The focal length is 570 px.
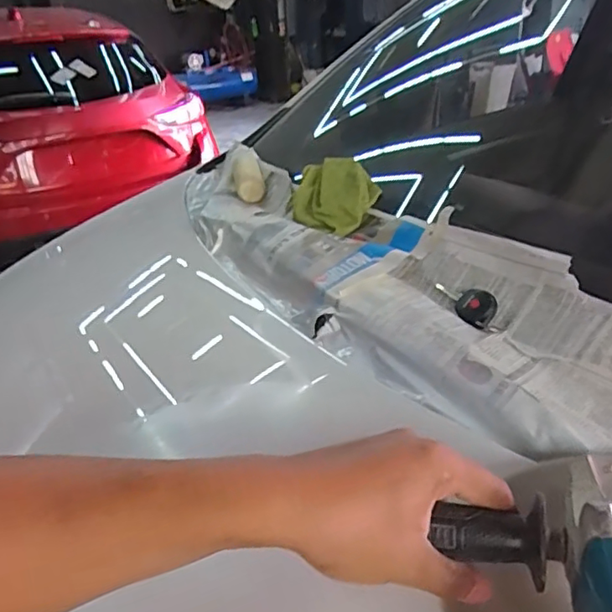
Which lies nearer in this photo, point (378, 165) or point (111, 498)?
point (111, 498)

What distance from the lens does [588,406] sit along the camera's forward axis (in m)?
0.526

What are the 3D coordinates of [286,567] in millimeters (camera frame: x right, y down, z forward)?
(-15, 198, 426)

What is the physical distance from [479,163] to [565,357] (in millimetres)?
1551

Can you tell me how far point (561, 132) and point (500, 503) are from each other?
197.7 centimetres

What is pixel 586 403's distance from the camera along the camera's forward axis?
0.528 m

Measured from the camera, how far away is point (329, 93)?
5.211 feet

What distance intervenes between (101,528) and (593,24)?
2.224m

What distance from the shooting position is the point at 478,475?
0.317 meters

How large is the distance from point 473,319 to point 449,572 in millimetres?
365

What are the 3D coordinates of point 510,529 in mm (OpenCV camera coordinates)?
(113, 123, 310)

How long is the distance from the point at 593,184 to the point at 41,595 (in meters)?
2.260

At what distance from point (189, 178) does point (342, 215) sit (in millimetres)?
687

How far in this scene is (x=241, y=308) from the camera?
1.915 metres

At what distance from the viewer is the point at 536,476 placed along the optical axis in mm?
459

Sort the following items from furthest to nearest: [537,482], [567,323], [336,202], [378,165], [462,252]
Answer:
[378,165]
[336,202]
[462,252]
[567,323]
[537,482]

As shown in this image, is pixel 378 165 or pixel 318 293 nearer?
pixel 318 293

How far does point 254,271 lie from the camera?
859mm

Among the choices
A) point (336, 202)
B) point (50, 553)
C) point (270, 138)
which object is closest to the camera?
point (50, 553)

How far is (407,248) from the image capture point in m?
0.764

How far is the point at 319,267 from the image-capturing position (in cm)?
76.3

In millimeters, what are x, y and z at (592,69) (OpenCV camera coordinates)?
(964, -795, 1961)

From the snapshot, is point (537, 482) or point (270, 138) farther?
point (270, 138)
